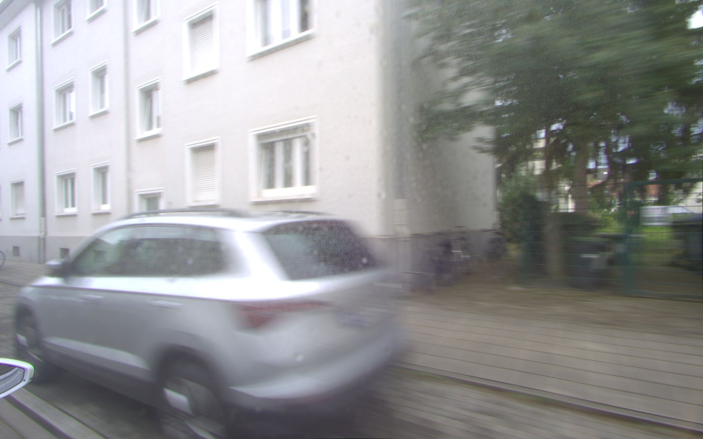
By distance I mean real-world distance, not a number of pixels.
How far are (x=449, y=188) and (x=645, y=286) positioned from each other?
181 inches

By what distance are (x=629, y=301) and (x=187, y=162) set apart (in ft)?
32.3

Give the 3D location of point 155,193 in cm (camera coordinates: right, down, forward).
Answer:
(-583, -93, 1064)

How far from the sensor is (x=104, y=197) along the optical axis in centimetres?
1228

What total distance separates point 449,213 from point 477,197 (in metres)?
3.29

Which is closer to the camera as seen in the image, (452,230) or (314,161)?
(314,161)

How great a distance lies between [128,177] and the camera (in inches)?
433

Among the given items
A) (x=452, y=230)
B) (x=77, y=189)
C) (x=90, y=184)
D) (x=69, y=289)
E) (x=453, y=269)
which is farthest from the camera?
(x=77, y=189)

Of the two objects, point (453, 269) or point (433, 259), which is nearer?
point (433, 259)

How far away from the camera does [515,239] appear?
1966 centimetres

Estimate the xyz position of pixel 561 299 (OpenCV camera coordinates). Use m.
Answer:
(3.52, 1.18, 6.05)

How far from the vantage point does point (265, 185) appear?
816 centimetres

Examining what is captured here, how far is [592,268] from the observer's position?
6.32 m

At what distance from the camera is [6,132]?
53.0ft

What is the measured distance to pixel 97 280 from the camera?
2864 mm

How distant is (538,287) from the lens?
6850 mm

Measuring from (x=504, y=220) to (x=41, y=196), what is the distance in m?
21.2

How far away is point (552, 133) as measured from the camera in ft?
23.0

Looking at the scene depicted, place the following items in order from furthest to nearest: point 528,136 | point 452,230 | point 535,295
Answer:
1. point 452,230
2. point 528,136
3. point 535,295

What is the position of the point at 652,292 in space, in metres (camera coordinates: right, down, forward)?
(5.47, 1.17, 6.53)

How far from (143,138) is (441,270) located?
9.24 metres

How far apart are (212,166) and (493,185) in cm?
1088

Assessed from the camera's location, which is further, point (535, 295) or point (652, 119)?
point (535, 295)
